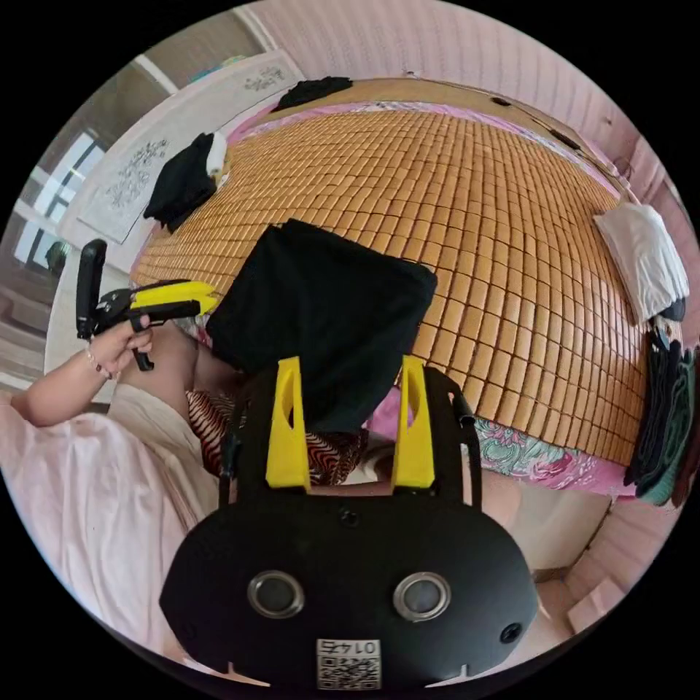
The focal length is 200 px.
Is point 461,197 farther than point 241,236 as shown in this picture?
No

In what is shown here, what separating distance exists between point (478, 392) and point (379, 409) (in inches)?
4.57

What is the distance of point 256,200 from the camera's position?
13.96 inches

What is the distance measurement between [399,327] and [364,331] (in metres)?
0.04

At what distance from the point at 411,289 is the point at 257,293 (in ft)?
0.73

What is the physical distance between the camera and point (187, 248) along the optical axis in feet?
1.33

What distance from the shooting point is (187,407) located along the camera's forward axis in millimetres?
328

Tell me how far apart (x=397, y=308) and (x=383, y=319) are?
2.1 centimetres

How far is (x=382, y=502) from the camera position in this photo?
0.05 m

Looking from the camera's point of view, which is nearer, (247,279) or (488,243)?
(488,243)

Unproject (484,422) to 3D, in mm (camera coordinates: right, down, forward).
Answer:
(150, 73, 196)

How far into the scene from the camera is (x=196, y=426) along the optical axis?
12.11 inches

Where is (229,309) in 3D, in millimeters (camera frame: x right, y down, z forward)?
(-202, -79, 296)

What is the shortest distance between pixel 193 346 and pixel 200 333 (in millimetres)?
135

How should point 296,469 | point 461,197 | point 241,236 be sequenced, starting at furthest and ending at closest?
point 241,236
point 461,197
point 296,469

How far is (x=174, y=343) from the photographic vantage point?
385 millimetres

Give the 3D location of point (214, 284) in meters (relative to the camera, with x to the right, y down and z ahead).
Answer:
(-0.268, -0.142, 0.332)

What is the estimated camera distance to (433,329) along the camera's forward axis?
0.22 m

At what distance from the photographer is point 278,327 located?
0.27m

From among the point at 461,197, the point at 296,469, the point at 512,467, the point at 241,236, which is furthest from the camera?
the point at 241,236

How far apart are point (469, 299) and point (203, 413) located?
469mm

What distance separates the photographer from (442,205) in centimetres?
24.8

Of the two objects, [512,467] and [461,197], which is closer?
[512,467]
